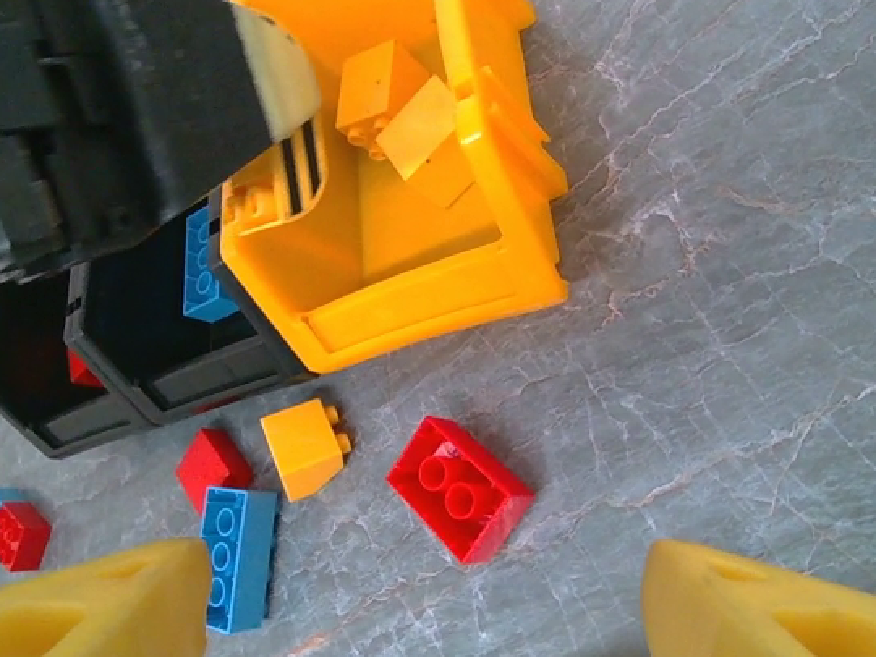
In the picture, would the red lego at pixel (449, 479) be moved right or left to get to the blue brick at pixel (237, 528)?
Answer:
Left.
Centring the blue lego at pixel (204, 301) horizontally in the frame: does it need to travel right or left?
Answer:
Right.
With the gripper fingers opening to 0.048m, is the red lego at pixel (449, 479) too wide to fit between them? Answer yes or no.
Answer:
No.
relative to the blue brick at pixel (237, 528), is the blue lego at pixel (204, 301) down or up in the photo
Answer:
Up.
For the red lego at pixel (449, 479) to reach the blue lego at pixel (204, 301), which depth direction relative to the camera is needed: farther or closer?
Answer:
Farther.
